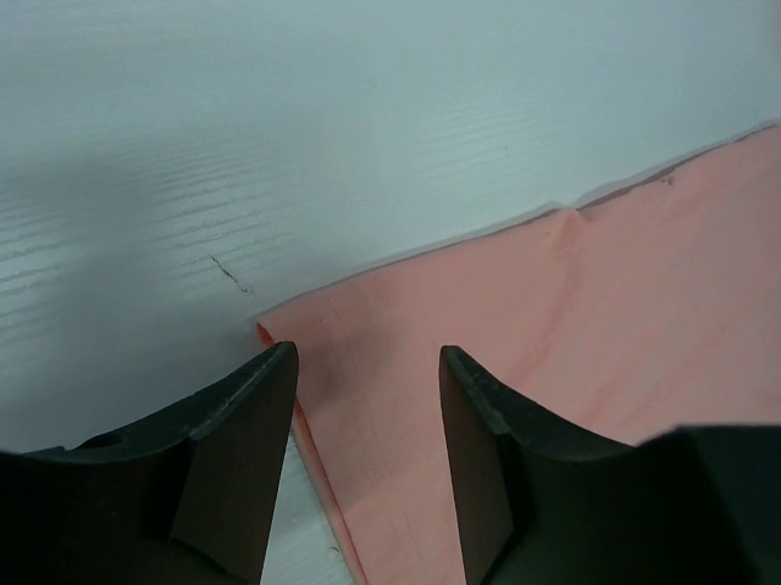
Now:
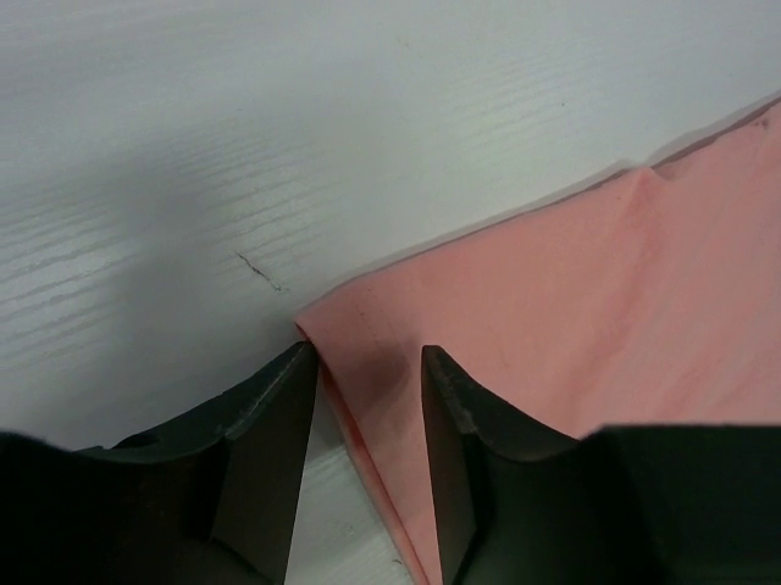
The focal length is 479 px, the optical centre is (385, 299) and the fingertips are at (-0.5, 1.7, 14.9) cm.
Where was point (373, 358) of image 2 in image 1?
[327, 360]
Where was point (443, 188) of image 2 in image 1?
[398, 212]
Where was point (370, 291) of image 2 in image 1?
[329, 299]
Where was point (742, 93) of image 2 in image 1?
[653, 153]
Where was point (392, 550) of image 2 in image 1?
[330, 537]
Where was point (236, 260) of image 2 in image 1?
[208, 261]
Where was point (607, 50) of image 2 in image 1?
[544, 106]
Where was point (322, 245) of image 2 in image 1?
[289, 254]
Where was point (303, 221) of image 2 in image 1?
[273, 231]
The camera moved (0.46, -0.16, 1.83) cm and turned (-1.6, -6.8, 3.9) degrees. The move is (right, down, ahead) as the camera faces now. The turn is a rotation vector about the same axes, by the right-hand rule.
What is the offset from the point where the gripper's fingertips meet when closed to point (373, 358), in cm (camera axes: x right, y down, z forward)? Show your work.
In image 1: (327, 360)
Lens distortion: small, but the point shifts too little to triangulate reliably
Estimated depth ≈ 15.5 cm
Right of the camera = (x - centre x) * depth / focal length = (373 - 385) * 15.5 / 479 = -0.4 cm
Down from the camera = (y - centre y) * depth / focal length = (358 - 299) * 15.5 / 479 = 1.9 cm
Offset = (right, down, depth) - fingertips = (-0.4, 1.9, 15.5) - (-0.5, 1.7, 14.9) = (0.1, 0.2, 0.6) cm
Between the fingers? yes
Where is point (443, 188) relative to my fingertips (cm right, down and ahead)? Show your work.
In image 1: (398, 212)
Lens distortion: small
Without the rotation = (398, 212) rotated by (1.6, 6.8, -3.9) degrees = (449, 195)
Parallax in y = 195 - 188 = 7 px, too small to triangulate
Estimated depth ≈ 15.9 cm
Right of the camera = (x - centre x) * depth / focal length = (443 - 385) * 15.9 / 479 = 1.9 cm
Down from the camera = (y - centre y) * depth / focal length = (188 - 299) * 15.9 / 479 = -3.7 cm
Offset = (right, down, depth) - fingertips = (1.9, -3.7, 15.9) - (-0.5, 1.7, 14.9) = (2.4, -5.4, 1.0) cm
Between the fingers? no
